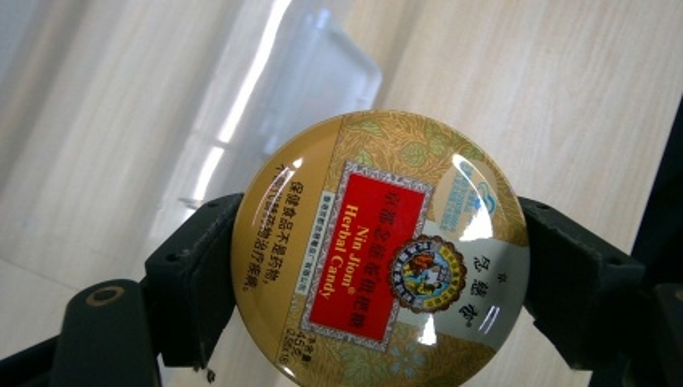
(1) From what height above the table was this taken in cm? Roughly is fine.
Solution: 23
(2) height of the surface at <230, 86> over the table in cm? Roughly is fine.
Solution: 0
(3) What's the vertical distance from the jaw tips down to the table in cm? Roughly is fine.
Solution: 12
